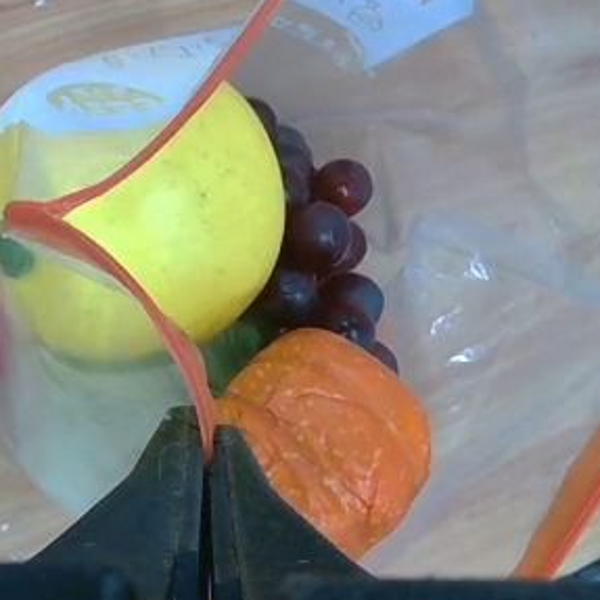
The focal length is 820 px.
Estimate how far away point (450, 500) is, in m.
0.414
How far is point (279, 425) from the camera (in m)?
0.181
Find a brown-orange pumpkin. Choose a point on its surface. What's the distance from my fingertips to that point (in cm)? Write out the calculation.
Where the fingertips would meet: at (205, 439), depth ≈ 14.9 cm
Brown-orange pumpkin: at (329, 419), depth ≈ 18.3 cm
Forward = object depth - fingertip depth = 18.3 - 14.9 = 3.4 cm
Right of the fingertips ≈ 2.8 cm
Down from the fingertips ≈ 0.0 cm
Distance = √(forward² + right² + down²) = √(3.4² + 2.8² + 0.0²) = 4.4 cm
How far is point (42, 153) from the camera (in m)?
0.180
